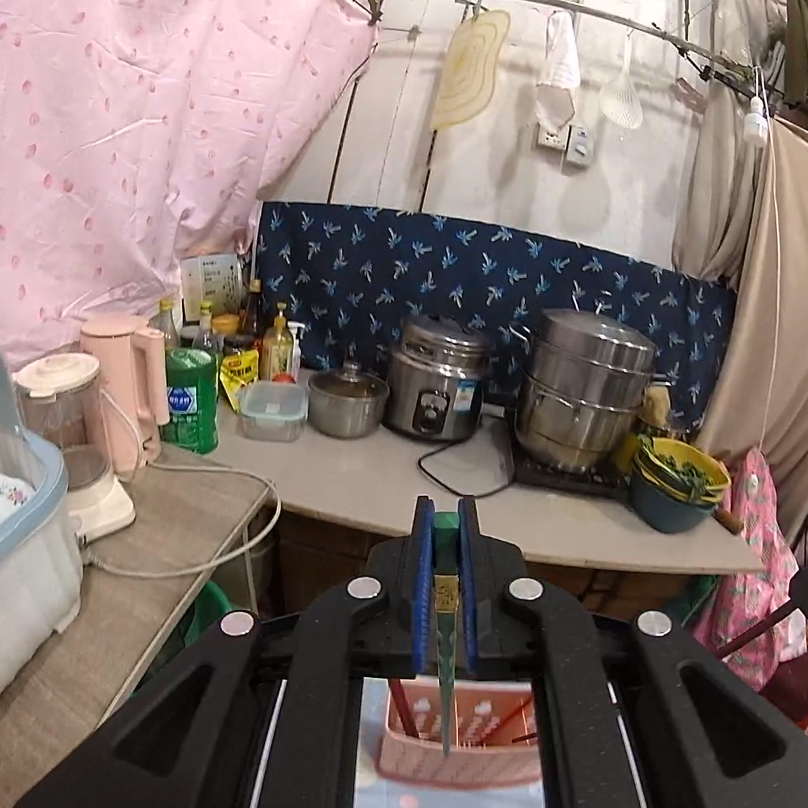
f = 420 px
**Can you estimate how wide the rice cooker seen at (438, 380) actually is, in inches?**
9

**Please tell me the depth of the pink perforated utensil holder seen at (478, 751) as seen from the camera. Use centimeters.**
24

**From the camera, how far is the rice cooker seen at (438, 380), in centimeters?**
91

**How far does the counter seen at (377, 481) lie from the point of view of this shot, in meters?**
0.79

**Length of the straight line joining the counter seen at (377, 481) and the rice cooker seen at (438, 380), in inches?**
10

